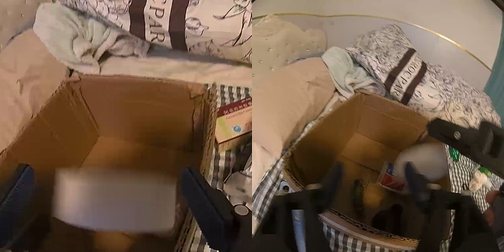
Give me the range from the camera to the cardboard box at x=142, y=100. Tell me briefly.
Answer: The camera is 28.4 centimeters from the cardboard box at x=142, y=100.
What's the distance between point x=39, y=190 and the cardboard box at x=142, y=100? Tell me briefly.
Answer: Somewhere around 20.5 centimeters.
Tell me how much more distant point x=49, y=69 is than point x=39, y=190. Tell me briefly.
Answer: 24.0 centimeters.
